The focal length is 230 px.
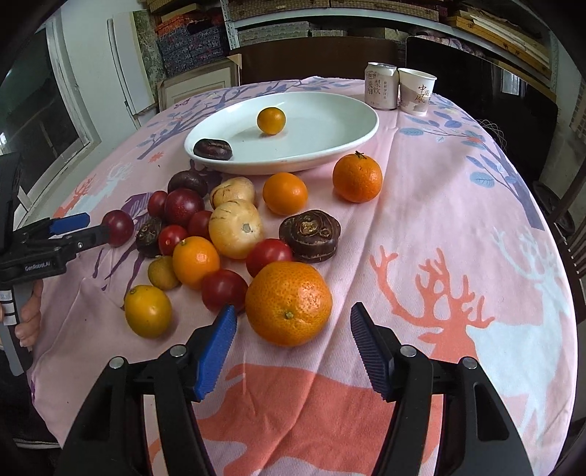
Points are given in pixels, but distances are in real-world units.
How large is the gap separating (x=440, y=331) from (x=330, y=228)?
105mm

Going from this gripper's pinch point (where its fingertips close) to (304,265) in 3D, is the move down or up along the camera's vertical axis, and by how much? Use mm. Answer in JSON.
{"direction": "up", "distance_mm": 28}

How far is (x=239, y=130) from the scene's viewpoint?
12.07 inches

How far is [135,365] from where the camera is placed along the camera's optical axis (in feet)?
0.208

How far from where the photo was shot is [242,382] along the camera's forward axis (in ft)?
0.375

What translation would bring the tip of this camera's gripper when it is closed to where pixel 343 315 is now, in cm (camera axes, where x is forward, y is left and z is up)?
(0.6, -3.0, -0.5)

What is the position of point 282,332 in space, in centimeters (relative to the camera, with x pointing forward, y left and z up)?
(10.5, 0.6, -4.1)

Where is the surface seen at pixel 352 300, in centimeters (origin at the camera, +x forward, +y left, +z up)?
(14.0, -3.7, -3.3)

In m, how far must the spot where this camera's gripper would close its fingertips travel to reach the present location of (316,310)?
0.024

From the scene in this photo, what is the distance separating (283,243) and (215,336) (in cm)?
7.7

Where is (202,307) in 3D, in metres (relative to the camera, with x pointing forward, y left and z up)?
(0.148, 0.066, -0.041)

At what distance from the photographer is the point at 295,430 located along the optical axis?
0.311ft

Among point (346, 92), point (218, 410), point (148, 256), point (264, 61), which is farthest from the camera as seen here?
point (264, 61)

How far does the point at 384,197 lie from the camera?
191mm

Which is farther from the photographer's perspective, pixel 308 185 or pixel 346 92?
pixel 346 92

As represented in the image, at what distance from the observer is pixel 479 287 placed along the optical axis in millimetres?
129

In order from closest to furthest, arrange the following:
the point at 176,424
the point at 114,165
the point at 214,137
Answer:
the point at 176,424 → the point at 214,137 → the point at 114,165

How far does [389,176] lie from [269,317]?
0.186 meters

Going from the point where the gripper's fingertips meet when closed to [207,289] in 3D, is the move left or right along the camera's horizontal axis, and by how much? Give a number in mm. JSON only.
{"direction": "left", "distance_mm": 56}

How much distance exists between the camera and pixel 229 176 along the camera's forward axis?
240 mm

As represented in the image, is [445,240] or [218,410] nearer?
[218,410]

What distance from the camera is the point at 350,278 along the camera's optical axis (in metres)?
0.149

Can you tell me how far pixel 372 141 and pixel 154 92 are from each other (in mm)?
1645

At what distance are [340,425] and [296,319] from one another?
0.069 metres

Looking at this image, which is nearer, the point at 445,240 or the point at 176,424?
the point at 176,424

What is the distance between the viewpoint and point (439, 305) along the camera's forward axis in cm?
12.9

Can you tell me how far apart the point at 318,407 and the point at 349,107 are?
1.187 feet
